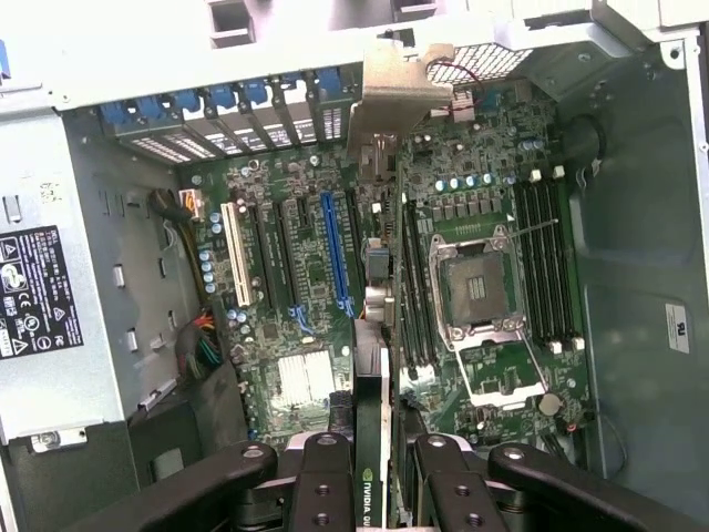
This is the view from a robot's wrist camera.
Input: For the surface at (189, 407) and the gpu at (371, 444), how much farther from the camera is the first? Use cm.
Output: 13.6 cm
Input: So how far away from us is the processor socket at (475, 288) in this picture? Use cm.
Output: 37.9 cm
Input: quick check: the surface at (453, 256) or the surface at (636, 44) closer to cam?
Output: The surface at (636, 44)
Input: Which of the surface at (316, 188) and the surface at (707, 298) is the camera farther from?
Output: The surface at (316, 188)
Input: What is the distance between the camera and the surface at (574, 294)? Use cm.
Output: 38.3 cm
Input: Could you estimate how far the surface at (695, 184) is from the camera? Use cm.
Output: 23.2 cm
